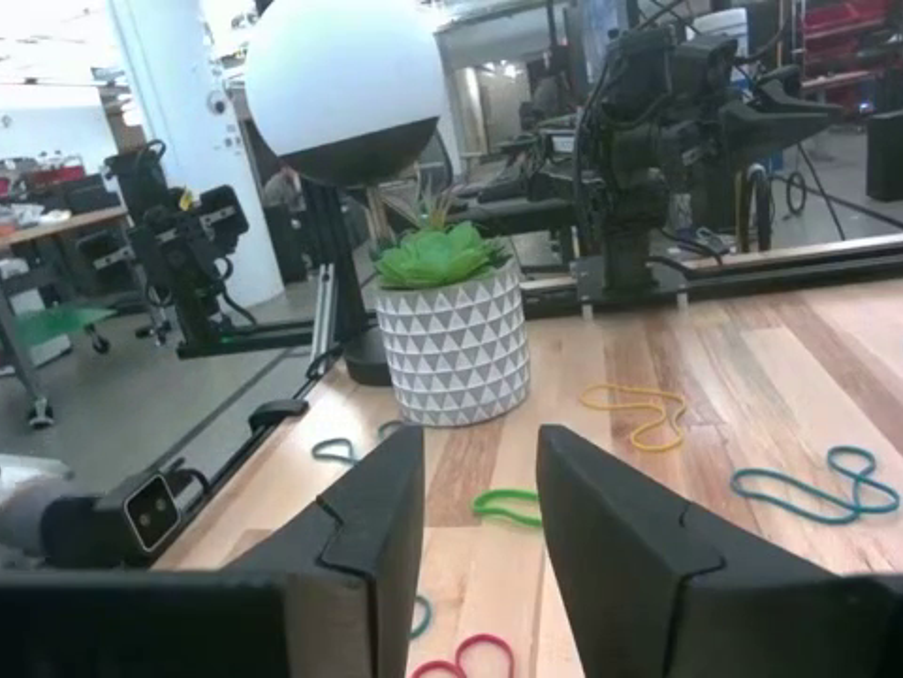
From the end effector fingertips to the patterned white pot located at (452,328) it is 398 mm.
